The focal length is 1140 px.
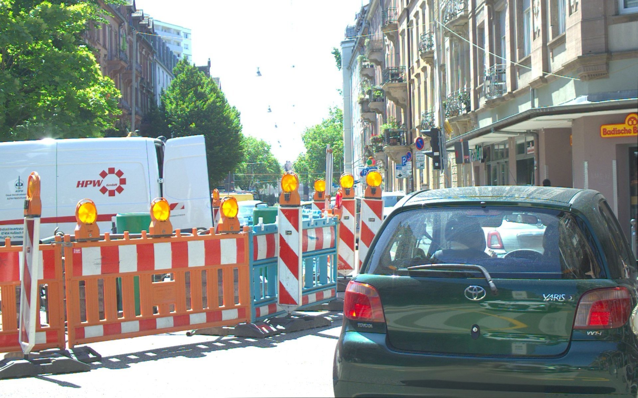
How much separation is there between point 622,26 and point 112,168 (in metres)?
11.3

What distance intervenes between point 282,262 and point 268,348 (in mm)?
1737

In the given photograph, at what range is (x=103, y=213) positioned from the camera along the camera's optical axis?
20631 millimetres

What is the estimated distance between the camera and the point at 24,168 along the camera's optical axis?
20.9 metres

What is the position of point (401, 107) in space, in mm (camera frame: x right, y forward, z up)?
(5667, 76601, 5835)

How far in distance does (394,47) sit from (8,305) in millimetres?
65628

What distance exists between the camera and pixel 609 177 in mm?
24432

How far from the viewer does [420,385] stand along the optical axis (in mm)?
5630

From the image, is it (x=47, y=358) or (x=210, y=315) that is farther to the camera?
(x=210, y=315)

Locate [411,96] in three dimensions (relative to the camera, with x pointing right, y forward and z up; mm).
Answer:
(5255, 63183, 5466)

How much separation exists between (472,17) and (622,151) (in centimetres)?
1767

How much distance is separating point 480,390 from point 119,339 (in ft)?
20.4

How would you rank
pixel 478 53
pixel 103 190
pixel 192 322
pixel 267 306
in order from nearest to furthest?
pixel 192 322 → pixel 267 306 → pixel 103 190 → pixel 478 53

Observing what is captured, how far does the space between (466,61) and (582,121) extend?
65.2 feet

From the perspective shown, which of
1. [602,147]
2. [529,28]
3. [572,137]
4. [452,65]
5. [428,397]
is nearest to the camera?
[428,397]

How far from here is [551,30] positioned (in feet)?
94.8

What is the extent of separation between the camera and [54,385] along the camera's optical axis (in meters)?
8.76

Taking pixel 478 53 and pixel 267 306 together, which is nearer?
pixel 267 306

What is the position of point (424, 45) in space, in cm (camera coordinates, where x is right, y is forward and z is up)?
(567, 5978, 780)

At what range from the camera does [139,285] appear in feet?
40.9

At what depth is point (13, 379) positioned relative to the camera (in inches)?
360

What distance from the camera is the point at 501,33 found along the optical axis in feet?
120

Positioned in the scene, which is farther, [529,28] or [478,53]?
[478,53]
